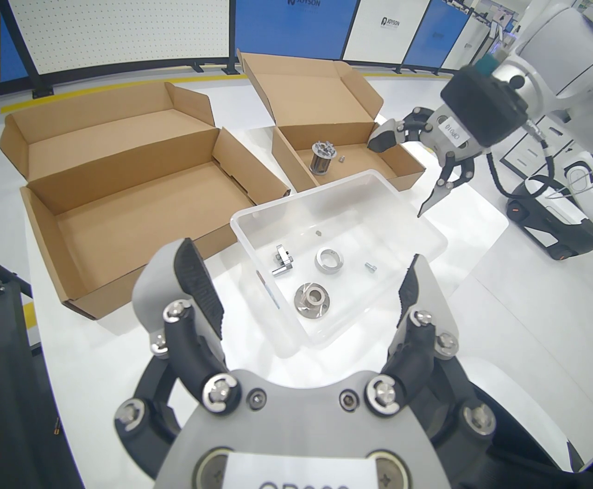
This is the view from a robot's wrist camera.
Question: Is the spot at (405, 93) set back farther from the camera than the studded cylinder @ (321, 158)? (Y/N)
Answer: Y.

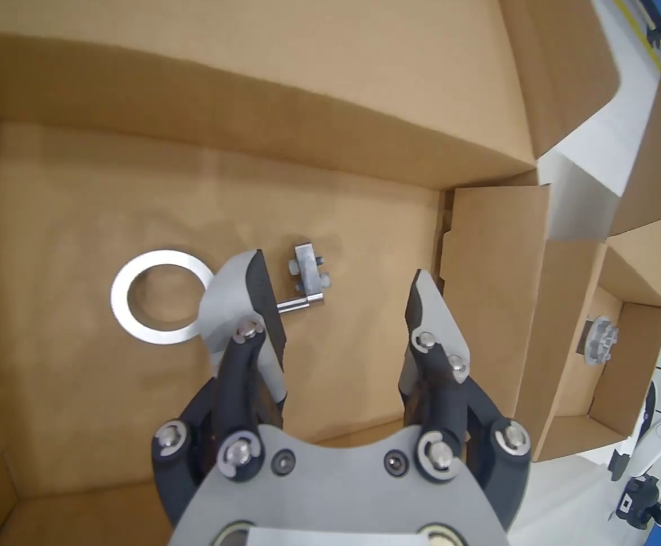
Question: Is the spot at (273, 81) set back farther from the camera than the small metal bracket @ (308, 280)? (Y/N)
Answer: N.

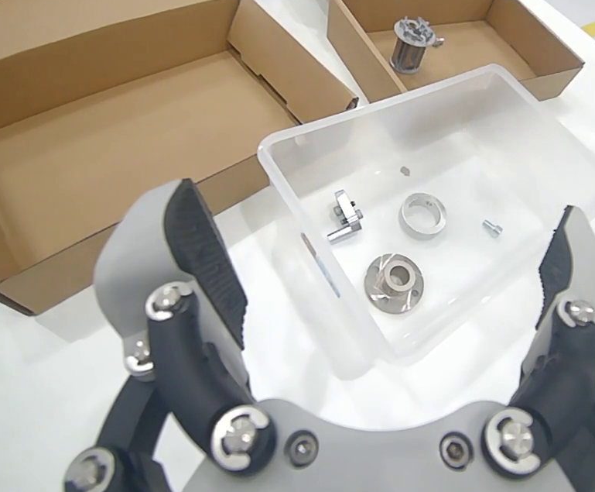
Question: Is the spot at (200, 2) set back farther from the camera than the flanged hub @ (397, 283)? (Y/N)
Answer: Y.

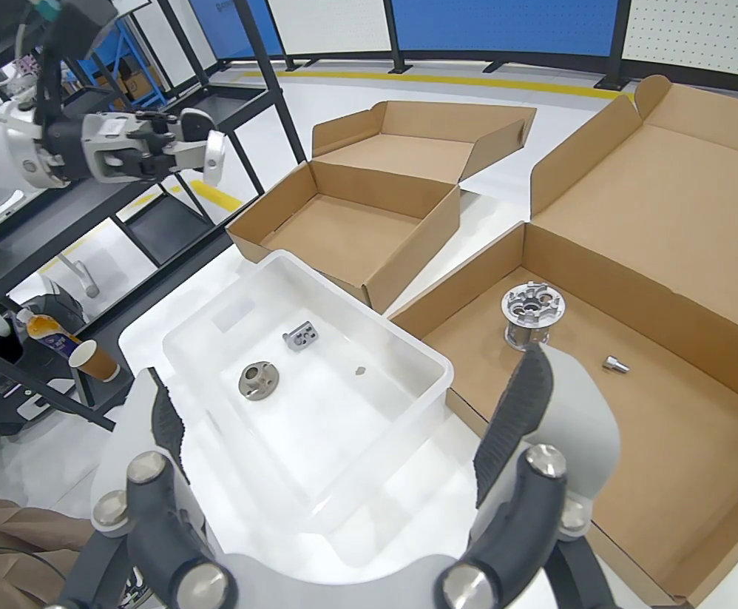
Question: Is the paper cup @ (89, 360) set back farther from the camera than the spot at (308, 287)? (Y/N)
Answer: Y.

